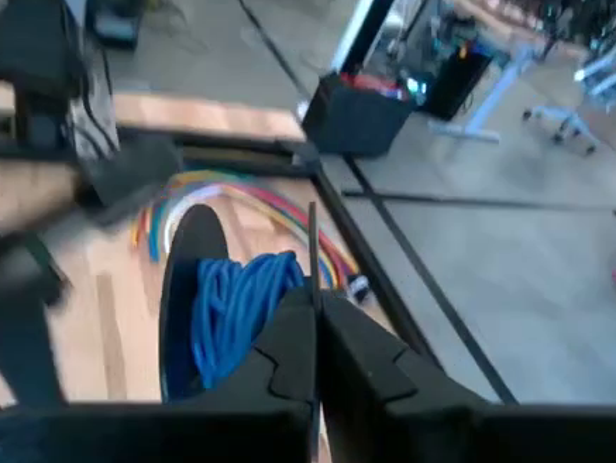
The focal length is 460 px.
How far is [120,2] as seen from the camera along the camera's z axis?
242.2 cm

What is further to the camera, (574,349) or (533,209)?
(533,209)

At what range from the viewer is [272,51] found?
3197 millimetres

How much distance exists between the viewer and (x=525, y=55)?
286.3 cm

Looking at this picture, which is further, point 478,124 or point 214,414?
point 478,124

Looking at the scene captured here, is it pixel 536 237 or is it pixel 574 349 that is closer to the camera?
pixel 574 349

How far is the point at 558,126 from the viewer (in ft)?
13.571

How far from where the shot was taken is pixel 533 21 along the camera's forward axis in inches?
120.61

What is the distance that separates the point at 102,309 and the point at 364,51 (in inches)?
91.33

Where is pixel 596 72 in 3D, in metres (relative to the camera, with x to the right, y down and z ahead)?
(2.209, -1.219, 3.633)

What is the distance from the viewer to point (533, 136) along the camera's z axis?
383.6cm

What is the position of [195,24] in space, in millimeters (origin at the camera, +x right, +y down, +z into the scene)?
(-778, -1418, 3043)

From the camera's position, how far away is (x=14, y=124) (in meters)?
0.488

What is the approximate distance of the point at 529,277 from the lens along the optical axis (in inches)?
90.55

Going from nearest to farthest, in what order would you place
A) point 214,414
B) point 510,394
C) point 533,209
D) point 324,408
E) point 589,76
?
1. point 214,414
2. point 324,408
3. point 510,394
4. point 533,209
5. point 589,76

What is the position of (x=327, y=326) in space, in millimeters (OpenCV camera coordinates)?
(3, 17, 84)

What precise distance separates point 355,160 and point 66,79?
6.923ft

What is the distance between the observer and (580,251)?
8.822ft

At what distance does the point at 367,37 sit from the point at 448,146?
3.420 feet

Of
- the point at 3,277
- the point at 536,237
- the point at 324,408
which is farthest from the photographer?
the point at 536,237

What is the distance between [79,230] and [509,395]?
181.7 cm

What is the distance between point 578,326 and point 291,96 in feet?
6.391

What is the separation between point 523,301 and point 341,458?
229.4 centimetres
